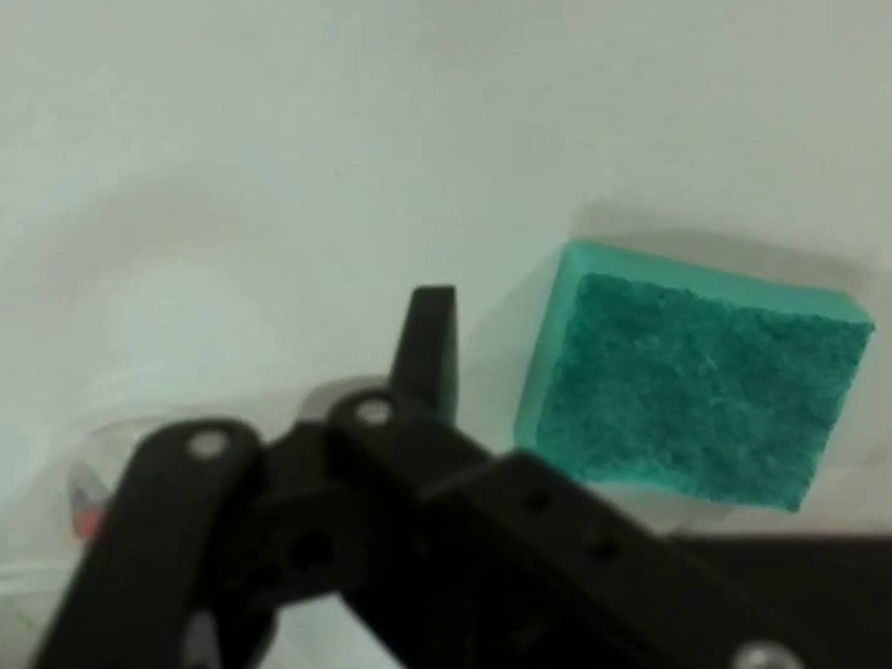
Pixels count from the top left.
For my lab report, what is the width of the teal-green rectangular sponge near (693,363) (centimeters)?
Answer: I'd estimate 8.0 cm.
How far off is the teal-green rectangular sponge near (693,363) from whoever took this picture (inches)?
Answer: 9.2 in from the camera.
